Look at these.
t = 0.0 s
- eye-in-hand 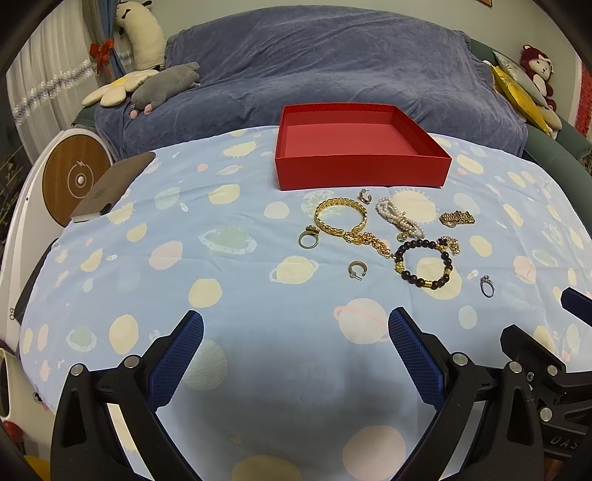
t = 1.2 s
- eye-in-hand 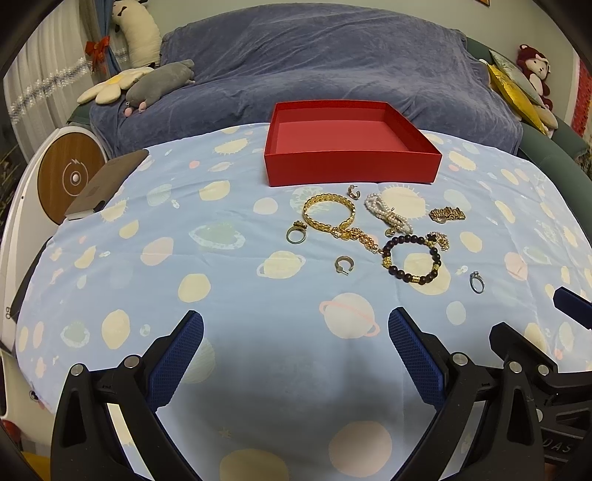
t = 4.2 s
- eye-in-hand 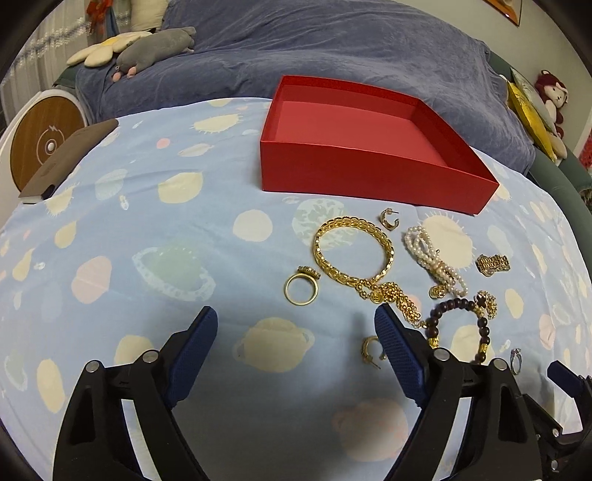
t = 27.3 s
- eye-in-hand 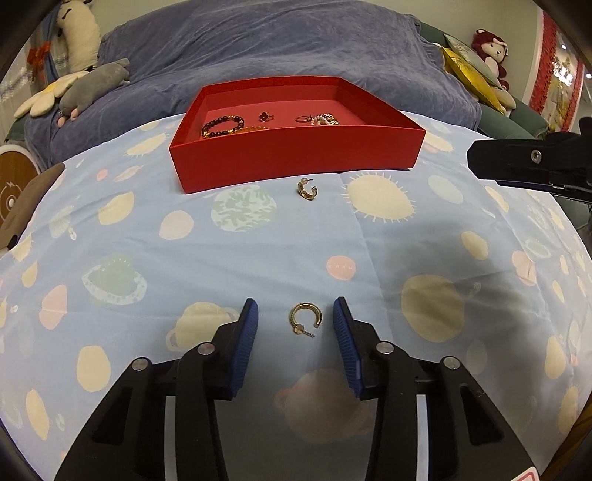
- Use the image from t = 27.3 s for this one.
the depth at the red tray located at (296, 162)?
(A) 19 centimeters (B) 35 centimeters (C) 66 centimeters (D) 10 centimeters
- A
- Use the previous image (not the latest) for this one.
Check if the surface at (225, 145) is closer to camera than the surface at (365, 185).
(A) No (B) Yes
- A
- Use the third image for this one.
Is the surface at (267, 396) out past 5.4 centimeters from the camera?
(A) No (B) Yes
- B
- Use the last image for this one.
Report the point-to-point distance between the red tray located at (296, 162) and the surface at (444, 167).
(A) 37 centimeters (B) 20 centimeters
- B
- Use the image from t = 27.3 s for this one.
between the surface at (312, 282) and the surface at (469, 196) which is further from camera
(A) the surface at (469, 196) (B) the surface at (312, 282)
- A
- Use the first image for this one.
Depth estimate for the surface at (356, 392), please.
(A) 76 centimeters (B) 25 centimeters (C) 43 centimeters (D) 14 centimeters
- D
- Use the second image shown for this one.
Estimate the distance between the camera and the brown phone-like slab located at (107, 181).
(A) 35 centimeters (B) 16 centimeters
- A
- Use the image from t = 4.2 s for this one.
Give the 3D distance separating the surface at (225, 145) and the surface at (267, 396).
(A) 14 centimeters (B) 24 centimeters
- B
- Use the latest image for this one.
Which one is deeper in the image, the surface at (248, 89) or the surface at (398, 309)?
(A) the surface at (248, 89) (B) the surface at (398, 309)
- A
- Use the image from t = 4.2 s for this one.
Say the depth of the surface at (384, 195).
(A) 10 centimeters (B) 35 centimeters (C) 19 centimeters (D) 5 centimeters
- C
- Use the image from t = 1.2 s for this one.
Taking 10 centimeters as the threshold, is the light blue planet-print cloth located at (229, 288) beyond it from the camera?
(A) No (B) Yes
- B
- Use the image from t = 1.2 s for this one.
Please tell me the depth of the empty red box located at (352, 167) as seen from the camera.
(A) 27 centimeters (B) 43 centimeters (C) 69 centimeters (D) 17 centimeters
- A
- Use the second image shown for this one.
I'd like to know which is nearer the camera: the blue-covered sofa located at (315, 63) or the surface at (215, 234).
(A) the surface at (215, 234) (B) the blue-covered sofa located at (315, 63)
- A
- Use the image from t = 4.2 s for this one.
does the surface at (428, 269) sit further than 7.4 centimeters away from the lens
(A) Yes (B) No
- A
